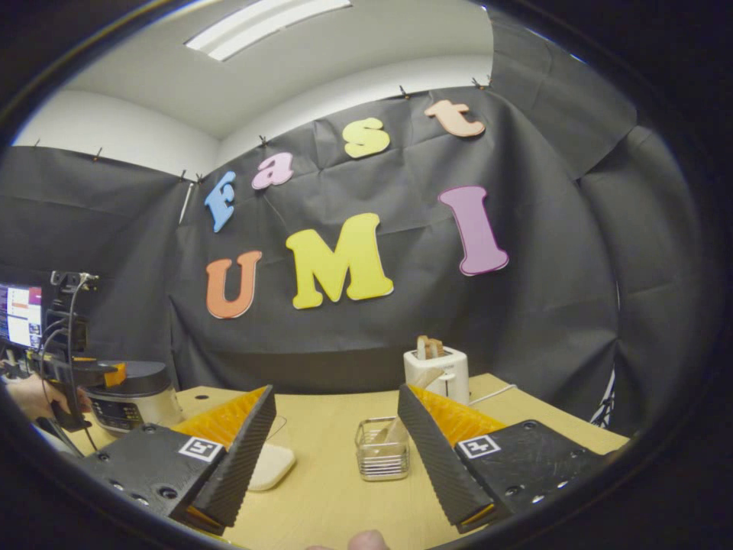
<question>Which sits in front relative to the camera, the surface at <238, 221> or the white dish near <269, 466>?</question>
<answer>white dish near <269, 466></answer>
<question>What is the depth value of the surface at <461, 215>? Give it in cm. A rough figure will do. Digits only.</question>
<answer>73</answer>
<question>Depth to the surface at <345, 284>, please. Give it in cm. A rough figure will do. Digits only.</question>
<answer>81</answer>
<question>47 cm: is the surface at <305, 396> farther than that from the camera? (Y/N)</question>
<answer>Y</answer>
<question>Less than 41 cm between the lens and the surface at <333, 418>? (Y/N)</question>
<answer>N</answer>
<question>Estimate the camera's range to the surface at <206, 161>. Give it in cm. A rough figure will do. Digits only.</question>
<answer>198</answer>
